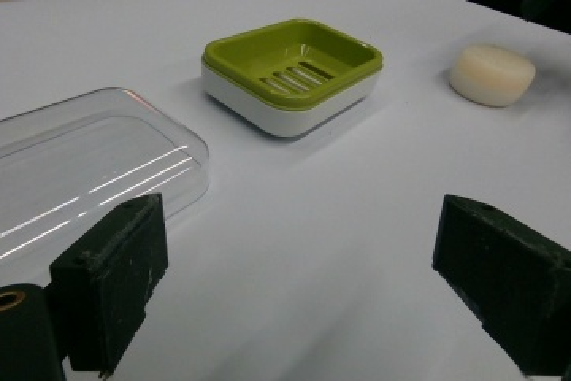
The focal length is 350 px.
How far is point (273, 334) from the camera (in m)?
0.152
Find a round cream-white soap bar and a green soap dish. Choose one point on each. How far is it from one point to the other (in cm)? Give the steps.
Round cream-white soap bar: pixel (492, 72), depth ≈ 30.1 cm
Green soap dish: pixel (291, 70), depth ≈ 29.6 cm
Gap across the image ≈ 17.8 cm
Depth gap = 30.1 - 29.6 = 0.5 cm
Total distance = sqrt(gap across the image^2 + depth gap^2) = sqrt(17.8^2 + 0.5^2) = 17.8 cm
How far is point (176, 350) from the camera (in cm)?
14.1
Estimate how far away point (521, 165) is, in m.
0.266
